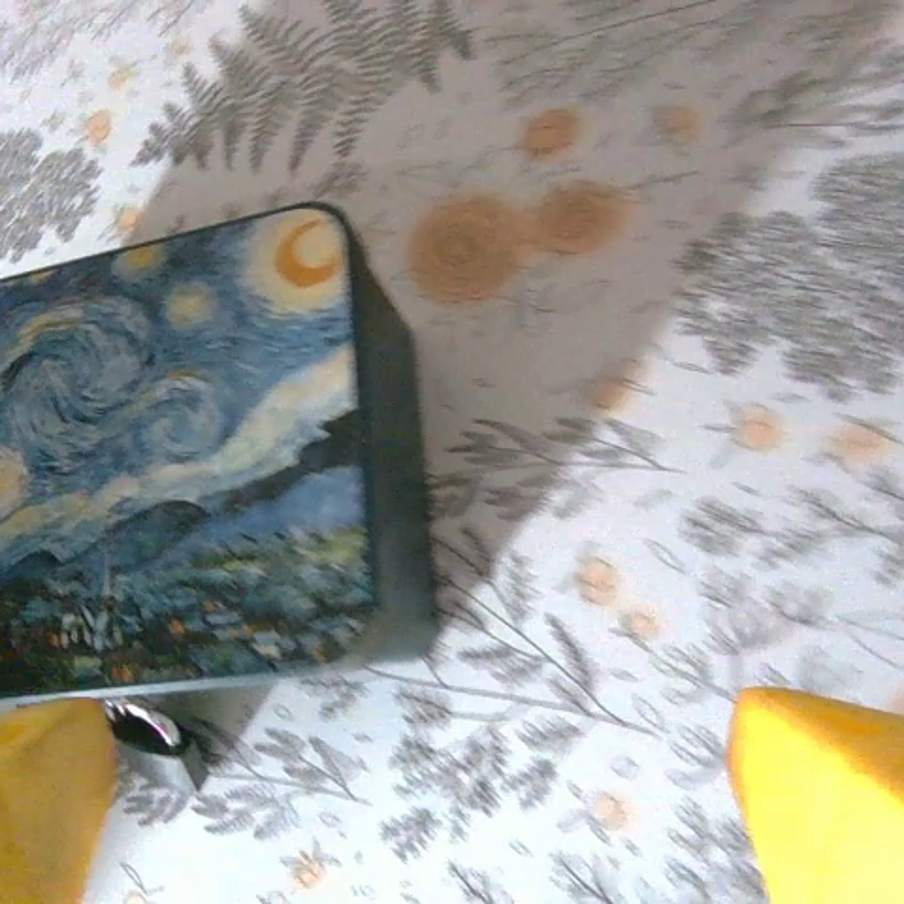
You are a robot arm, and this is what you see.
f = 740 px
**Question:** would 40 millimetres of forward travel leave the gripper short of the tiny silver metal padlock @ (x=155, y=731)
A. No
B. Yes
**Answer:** B

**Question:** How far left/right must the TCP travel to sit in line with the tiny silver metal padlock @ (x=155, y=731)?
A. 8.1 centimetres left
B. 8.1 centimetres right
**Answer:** A

